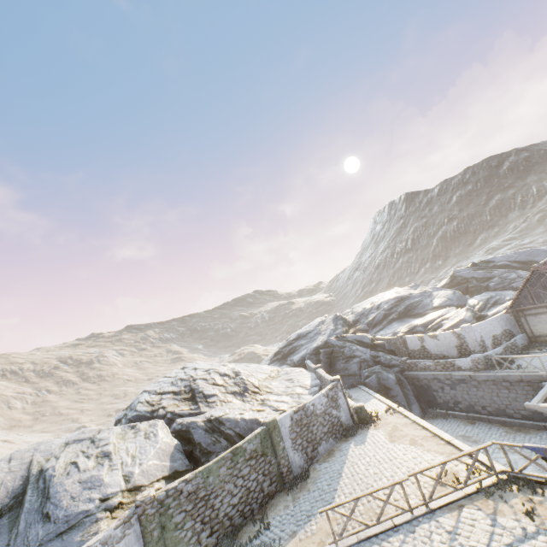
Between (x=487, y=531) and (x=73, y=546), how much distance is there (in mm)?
13615

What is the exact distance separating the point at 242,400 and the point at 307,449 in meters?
7.22

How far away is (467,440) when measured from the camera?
59.6ft

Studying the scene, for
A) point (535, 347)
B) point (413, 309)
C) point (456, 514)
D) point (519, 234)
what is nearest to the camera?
point (456, 514)

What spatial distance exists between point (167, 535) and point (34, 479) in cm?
705

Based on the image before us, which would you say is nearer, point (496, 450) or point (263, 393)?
point (496, 450)

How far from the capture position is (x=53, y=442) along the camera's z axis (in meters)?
15.0

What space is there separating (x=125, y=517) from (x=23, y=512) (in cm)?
449

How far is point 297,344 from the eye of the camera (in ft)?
120

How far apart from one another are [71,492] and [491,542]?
15.0 meters

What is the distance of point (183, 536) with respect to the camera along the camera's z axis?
10.8m

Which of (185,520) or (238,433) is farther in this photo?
(238,433)

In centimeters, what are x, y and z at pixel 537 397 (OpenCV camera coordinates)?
(1433, 671, 1487)

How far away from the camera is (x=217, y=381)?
23484mm

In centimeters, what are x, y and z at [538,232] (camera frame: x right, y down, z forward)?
(6622, -1013, 6825)

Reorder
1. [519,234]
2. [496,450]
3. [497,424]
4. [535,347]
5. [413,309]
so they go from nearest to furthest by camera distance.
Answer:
[496,450], [497,424], [535,347], [413,309], [519,234]

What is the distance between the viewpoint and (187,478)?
11.6 m

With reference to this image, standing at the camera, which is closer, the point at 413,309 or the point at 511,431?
the point at 511,431

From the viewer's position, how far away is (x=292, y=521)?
11391mm

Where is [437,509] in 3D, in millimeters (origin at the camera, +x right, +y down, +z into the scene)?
(5788, 8357, 9672)

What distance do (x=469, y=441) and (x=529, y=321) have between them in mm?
10867

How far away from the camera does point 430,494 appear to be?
391 inches

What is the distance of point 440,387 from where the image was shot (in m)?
22.4
